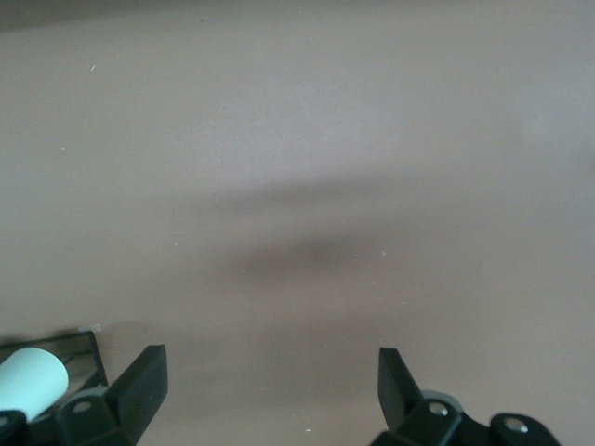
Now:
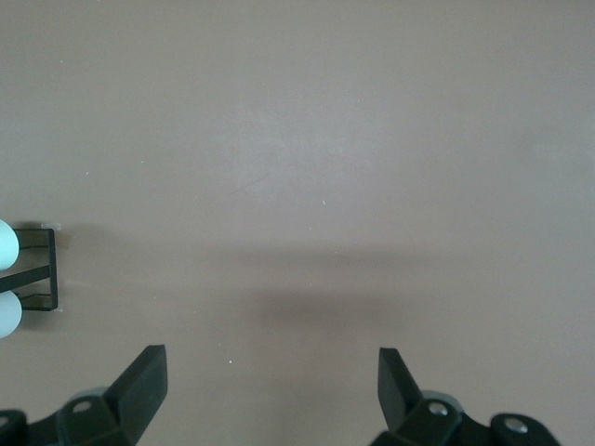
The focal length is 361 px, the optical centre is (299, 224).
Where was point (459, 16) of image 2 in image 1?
[507, 24]
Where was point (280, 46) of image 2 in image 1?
[310, 91]
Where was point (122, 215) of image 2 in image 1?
[165, 303]
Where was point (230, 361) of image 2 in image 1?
[307, 430]
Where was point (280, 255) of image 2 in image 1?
[343, 316]
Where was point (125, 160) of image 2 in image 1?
[157, 245]
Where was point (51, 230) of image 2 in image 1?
[91, 333]
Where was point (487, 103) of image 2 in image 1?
[547, 117]
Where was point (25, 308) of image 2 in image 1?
hidden
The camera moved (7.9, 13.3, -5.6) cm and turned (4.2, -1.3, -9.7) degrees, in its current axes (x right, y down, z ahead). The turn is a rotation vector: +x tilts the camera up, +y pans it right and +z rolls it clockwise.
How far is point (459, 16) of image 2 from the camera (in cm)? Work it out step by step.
Match in image 1: (507, 24)
Lens distortion: small
Without the rotation = (507, 24) rotated by (-4.2, 1.3, 9.7) degrees = (539, 92)
Shift in x = 539 - 459 = 80 px
Pixels from centre = 539 - 299 = 240 px
Depth = (focal length · move right - pixels from centre · move ahead) / shift = (361 · 7.9 - 240 · (-5.6)) / 80 = (2851.9 - (-1344)) / 80 = 4195.9 / 80 = 52.4 cm
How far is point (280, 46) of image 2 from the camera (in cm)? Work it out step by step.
Match in image 1: (310, 91)
Lens distortion: small
Without the rotation = (310, 91) rotated by (-4.2, 1.3, 9.7) degrees = (337, 124)
Shift in y = 124 - 46 = 78 px
Pixels from centre = 124 - 224 = -100 px
Depth = (focal length · move down - pixels from centre · move ahead) / shift = (361 · 13.3 - (-100) · (-5.6)) / 78 = (4801.3 - 560) / 78 = 4241.3 / 78 = 54.4 cm
